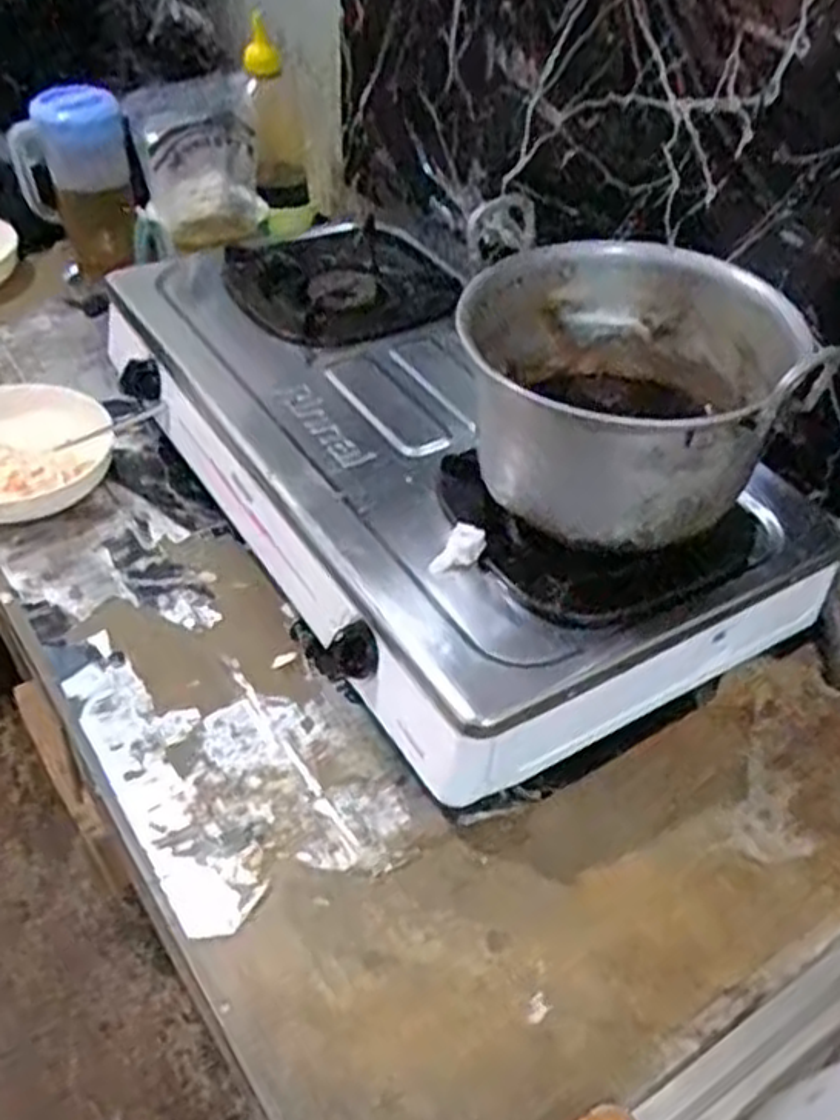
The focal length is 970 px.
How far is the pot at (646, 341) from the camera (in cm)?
69.4
